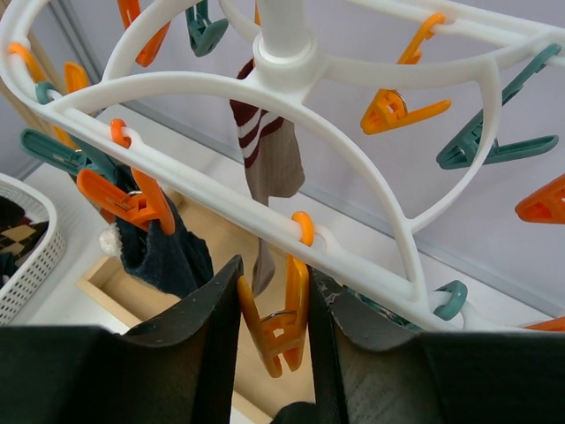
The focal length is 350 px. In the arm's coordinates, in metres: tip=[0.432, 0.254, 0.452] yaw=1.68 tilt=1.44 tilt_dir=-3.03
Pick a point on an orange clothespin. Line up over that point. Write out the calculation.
Orange clothespin: at (291, 320)
Spot straight below the gripper: (273, 261)
Gap right in the picture ≈ 0.007 m
Gap up in the picture ≈ -0.025 m
Picture right, in the arm's axes = (cos(yaw), sin(yaw)) = (cos(1.68), sin(1.68)) = (-0.109, 0.994)
Picture up, in the arm's axes = (-sin(yaw), cos(yaw)) = (-0.994, -0.109)
Move = gap right × picture right + gap up × picture up = 0.007 × (-0.109, 0.994) + (-0.025) × (-0.994, -0.109) = (0.024, 0.010) m
Target = tip + move = (0.432, 0.254) + (0.024, 0.010) = (0.456, 0.264) m
Distance to move = √(0.024² + 0.010²) = 0.026 m
Lined up before the move (within 0.02 m)? 0.026 ≥ 0.02, so no
